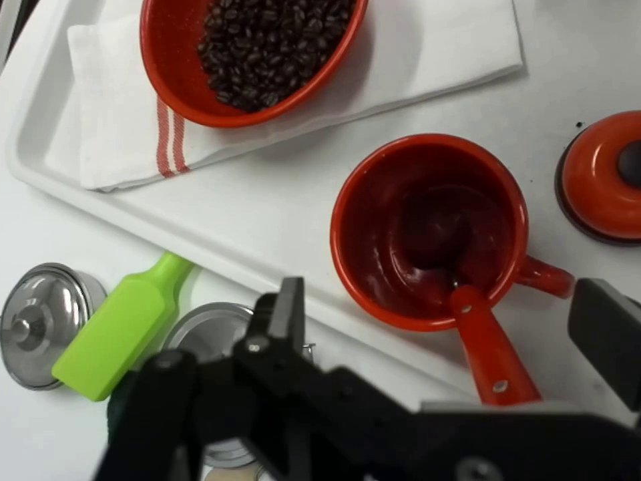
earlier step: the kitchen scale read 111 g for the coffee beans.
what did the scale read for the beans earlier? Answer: 111 g
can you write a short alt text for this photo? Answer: a robot gripper hovers over a white tray with red dishes, a folded cloth and some kitchen items around it.
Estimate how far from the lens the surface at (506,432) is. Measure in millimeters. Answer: About 90 mm.
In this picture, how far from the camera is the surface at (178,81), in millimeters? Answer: About 336 mm.
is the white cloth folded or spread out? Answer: the white cloth is folded and lying flat on the tray.
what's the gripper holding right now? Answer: nothing, its jaws are open
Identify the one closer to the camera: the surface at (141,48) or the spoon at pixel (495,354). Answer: The spoon at pixel (495,354).
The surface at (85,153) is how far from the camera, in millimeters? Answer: About 407 mm.
